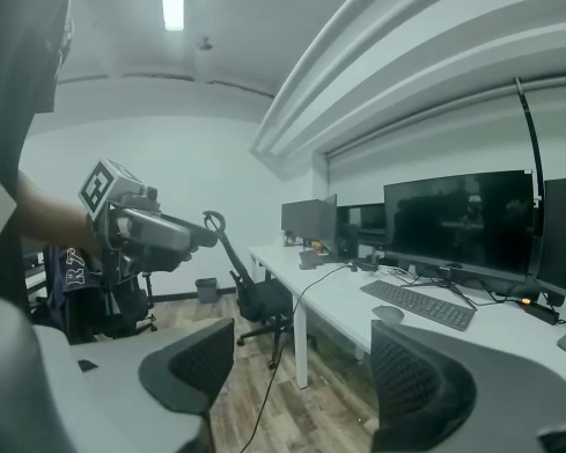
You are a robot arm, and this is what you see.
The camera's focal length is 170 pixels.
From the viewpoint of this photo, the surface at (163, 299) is 6.7 ft away.
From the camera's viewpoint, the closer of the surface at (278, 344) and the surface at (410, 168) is the surface at (410, 168).
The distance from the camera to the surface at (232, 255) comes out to 3.4 ft.
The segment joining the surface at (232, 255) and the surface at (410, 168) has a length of 4.3 ft.
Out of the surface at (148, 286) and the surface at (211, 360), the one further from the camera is the surface at (148, 286).
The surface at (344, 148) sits 5.3 ft from the camera.
